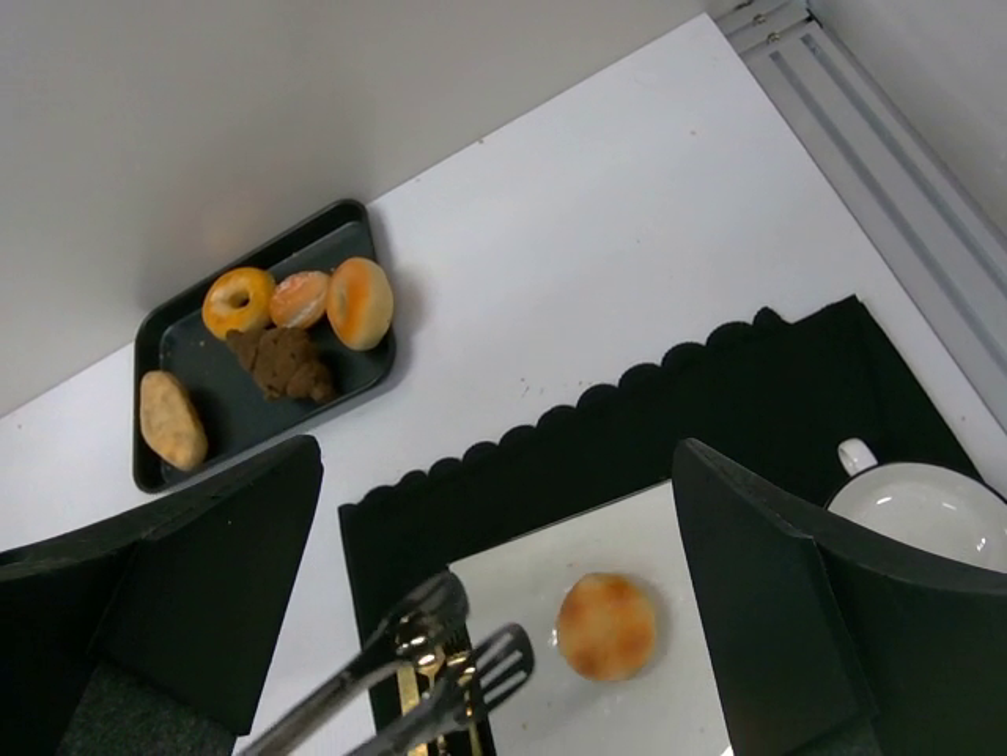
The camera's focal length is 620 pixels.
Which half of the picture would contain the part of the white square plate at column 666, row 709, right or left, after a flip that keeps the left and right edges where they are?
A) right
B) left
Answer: A
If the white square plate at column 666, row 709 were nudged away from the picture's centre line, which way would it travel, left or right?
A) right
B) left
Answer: A
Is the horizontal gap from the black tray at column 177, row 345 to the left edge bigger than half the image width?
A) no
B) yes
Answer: A
